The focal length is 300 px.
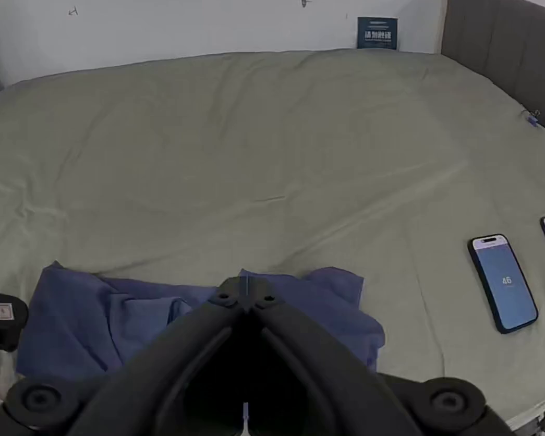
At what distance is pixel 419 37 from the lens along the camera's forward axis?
1.00 m

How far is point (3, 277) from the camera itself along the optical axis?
0.33 meters

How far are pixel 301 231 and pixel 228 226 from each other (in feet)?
0.34

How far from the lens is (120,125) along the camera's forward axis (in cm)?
61.4

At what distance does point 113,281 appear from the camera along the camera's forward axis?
35.1 cm

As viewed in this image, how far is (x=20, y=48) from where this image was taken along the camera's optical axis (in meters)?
0.90

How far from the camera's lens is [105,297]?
1.038ft

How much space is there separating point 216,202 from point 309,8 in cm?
92.3

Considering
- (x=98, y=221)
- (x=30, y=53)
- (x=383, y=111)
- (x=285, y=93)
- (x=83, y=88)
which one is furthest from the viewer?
(x=30, y=53)

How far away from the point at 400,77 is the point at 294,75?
1.038 ft

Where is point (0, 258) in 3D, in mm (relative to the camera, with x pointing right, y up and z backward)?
(-439, -99, -354)

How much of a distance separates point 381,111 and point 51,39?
138.7cm

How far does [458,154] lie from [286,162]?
13.39 inches

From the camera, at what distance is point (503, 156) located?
1.579ft

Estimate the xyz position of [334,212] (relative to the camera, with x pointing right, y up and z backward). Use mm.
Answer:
(90, 7, -433)

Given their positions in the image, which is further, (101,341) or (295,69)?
(295,69)

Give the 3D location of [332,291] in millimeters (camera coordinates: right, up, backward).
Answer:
(65, -82, -320)

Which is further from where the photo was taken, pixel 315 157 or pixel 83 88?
pixel 83 88

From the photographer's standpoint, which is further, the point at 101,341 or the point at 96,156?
the point at 96,156

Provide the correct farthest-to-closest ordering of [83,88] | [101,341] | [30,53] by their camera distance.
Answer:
1. [30,53]
2. [83,88]
3. [101,341]

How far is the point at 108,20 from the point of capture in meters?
0.89

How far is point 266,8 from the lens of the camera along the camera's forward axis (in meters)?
0.91

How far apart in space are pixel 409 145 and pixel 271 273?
36.8cm
